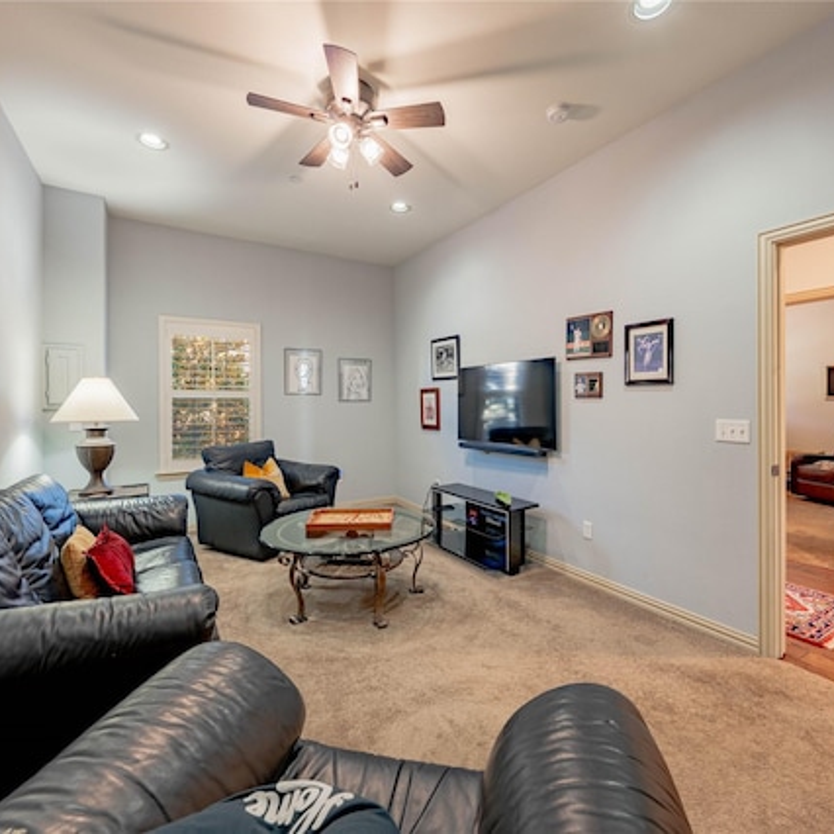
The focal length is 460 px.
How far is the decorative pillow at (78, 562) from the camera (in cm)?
189.0
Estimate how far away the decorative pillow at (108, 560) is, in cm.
197.0
